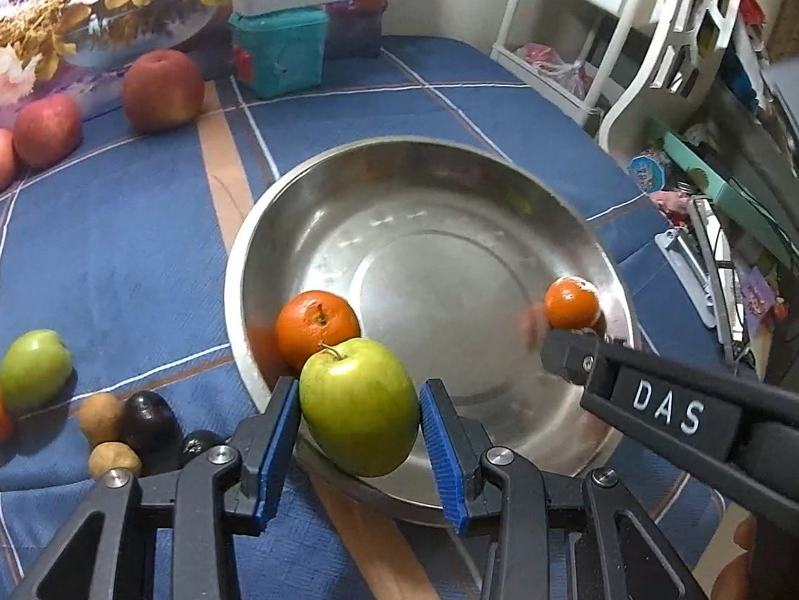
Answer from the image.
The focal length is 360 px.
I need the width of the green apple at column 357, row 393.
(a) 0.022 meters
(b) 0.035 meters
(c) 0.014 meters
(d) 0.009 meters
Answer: (b) 0.035 meters
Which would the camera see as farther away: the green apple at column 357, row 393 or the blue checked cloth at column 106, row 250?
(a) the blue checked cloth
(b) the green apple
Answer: (a) the blue checked cloth
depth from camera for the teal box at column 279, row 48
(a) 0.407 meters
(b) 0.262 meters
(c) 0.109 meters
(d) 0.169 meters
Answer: (b) 0.262 meters
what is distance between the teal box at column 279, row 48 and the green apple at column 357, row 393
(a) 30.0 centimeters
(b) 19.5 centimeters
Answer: (a) 30.0 centimeters
